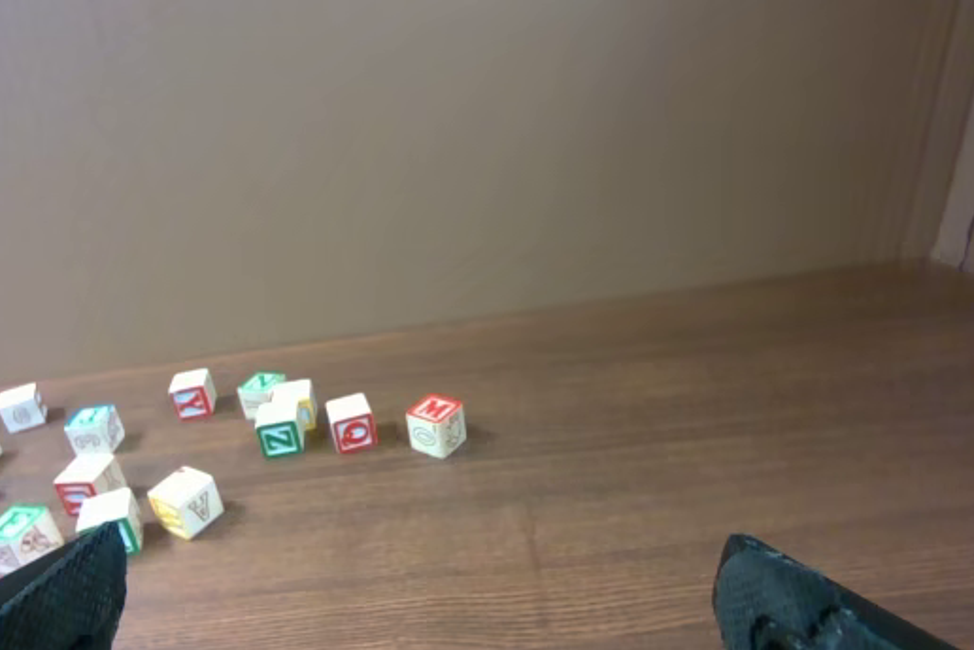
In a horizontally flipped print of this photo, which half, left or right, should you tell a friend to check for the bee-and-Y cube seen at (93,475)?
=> Right.
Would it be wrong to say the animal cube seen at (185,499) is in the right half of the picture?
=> Yes.
